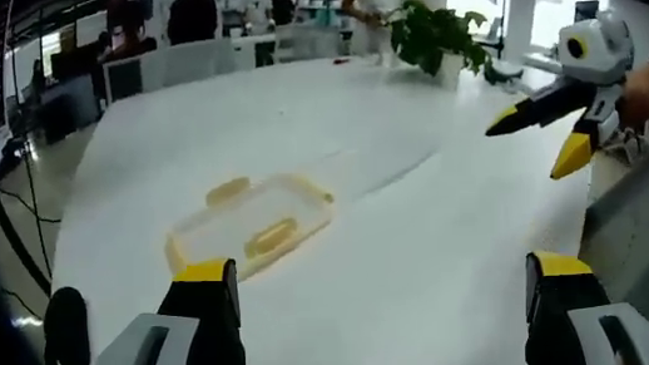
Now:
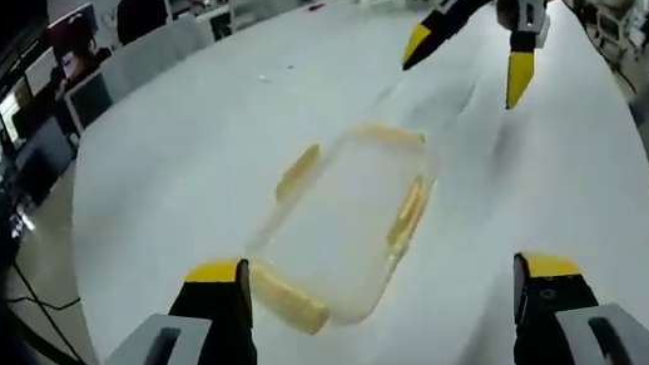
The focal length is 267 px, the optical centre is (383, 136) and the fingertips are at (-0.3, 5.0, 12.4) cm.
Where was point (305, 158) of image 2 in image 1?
[232, 184]
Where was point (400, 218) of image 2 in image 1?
[256, 242]
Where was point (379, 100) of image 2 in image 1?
[326, 158]
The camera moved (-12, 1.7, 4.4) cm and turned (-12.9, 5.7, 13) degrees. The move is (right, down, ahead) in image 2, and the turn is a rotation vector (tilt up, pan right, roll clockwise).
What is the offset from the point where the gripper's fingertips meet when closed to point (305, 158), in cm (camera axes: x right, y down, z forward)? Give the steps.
Same point in image 1: (232, 184)
Lens distortion: too large to triangulate
Depth by eye: about 21.2 cm
Right of the camera: about -6.5 cm
Down from the camera: about 1.8 cm
Offset = (right, down, depth) - fingertips = (-6.5, 1.8, 21.2) - (-0.3, 5.0, 12.4) = (-6.2, -3.2, 8.8) cm
Between the fingers? no
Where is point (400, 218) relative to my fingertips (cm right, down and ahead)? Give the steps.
Same point in image 1: (256, 242)
Lens distortion: too large to triangulate
Depth by eye: about 16.1 cm
Right of the camera: about 1.0 cm
Down from the camera: about 5.2 cm
Offset = (right, down, depth) - fingertips = (1.0, 5.2, 16.1) - (-0.3, 5.0, 12.4) = (1.3, 0.2, 3.7) cm
Between the fingers? no
